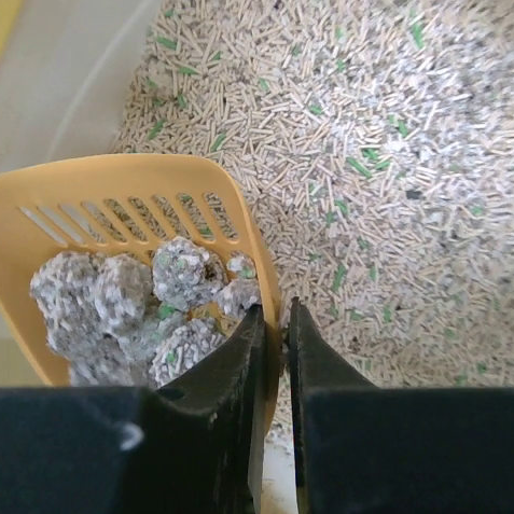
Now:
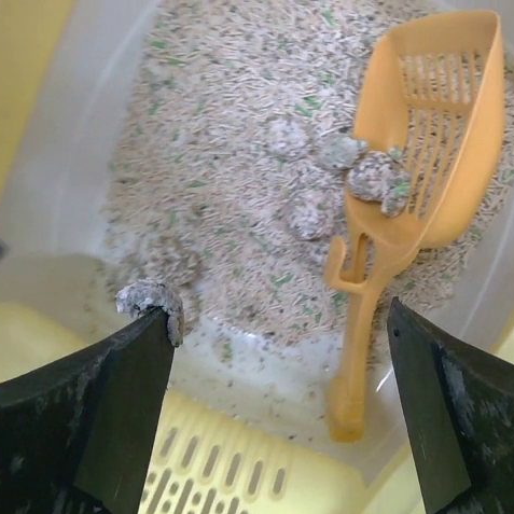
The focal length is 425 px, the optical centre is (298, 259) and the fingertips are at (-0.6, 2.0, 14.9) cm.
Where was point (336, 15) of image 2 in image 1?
[429, 32]
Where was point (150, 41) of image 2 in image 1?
[156, 36]
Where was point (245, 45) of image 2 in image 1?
[288, 62]
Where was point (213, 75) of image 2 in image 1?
[239, 99]
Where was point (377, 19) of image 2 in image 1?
[489, 46]
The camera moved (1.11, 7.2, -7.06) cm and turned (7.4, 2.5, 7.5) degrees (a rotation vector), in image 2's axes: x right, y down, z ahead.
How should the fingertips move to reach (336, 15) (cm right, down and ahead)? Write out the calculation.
In image 1: (429, 32)
Lens distortion: small
Corrected for the turn = (429, 32) rotated by (-7.4, -2.5, -7.5) degrees = (377, 88)
Shift in y = 88 - 15 = 73 px
Pixels from centre = 88 - 259 = -171 px
Depth = (focal length * move down - pixels from centre * move ahead) / shift = (425 * 7.2 - (-171) * (-7.06)) / 73 = (3060 - 1207.26) / 73 = 1852.74 / 73 = 25.4 cm
Right of the camera: about 2.3 cm
Down from the camera: about -14.8 cm
From the fingertips = (right, down, depth) - fingertips = (2.3, -14.8, 25.4) - (-0.6, 2.0, 14.9) = (2.9, -16.8, 10.5) cm
Would the fingertips close on that exact spot? no
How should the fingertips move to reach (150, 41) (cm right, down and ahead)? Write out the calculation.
In image 1: (156, 36)
Lens distortion: small
Corrected for the turn = (156, 36) rotated by (-7.4, -2.5, -7.5) degrees = (120, 119)
Shift in y = 119 - 41 = 78 px
Pixels from centre = 119 - 259 = -140 px
Depth = (focal length * move down - pixels from centre * move ahead) / shift = (425 * 7.2 - (-140) * (-7.06)) / 78 = (3060 - 988.4) / 78 = 2071.6 / 78 = 26.6 cm
Right of the camera: about -9.3 cm
Down from the camera: about -13.9 cm
From the fingertips = (right, down, depth) - fingertips = (-9.3, -13.9, 26.6) - (-0.6, 2.0, 14.9) = (-8.7, -15.9, 11.7) cm
Would the fingertips close on that exact spot? no
